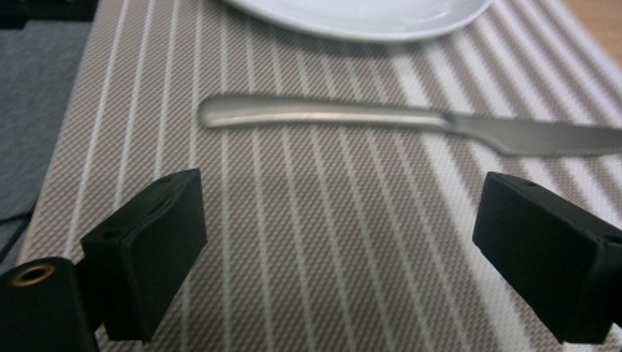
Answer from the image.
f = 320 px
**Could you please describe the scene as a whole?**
A silver-coloured knife lies across a striped cloth surface in brownish grey and white, with the edge of a white plate visible above it. Two black gripper fingers extend into view from the lower left and lower right, with an open space between them. A dark grey area is visible along the left side.

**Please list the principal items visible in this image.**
The image shows a metal knife, part of a white plate, a striped fabric surface and two black gripper fingers.

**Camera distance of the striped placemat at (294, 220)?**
0.12 m from the camera.

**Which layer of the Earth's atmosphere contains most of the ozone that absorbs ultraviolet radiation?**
The stratosphere contains most of the ozone that absorbs ultraviolet radiation.

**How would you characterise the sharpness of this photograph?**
Somewhat soft and slightly blurry.

